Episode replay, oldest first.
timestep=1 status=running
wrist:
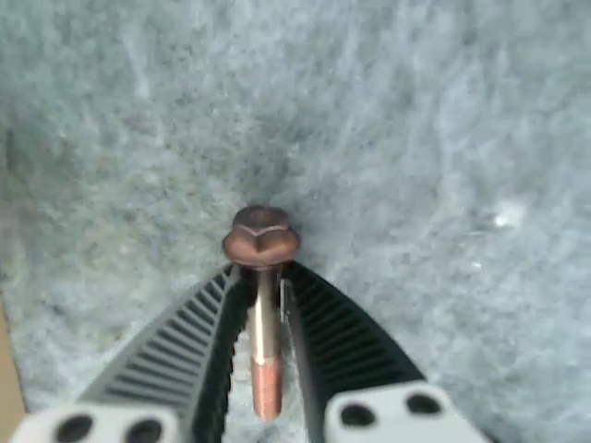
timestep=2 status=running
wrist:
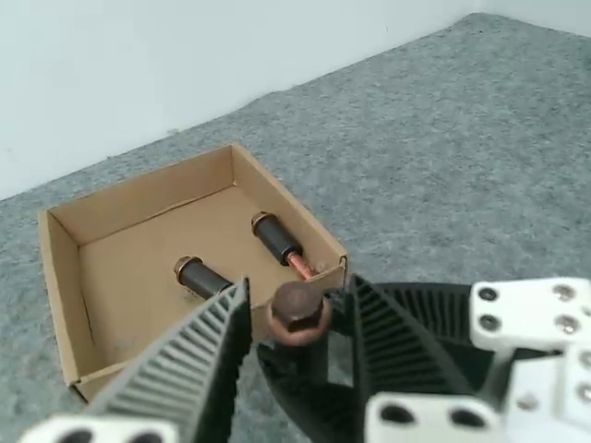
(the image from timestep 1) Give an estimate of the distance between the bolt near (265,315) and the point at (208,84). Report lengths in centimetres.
6.1 centimeters

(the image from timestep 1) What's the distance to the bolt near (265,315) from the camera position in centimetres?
11.5 centimeters

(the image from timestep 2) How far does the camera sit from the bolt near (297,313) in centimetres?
11.6 centimeters

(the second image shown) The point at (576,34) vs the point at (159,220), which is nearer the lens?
the point at (159,220)

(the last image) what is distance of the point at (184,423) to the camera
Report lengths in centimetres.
7.2 centimeters

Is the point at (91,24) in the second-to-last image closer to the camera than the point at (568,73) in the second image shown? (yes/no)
yes

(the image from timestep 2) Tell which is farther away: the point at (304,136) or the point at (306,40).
the point at (306,40)

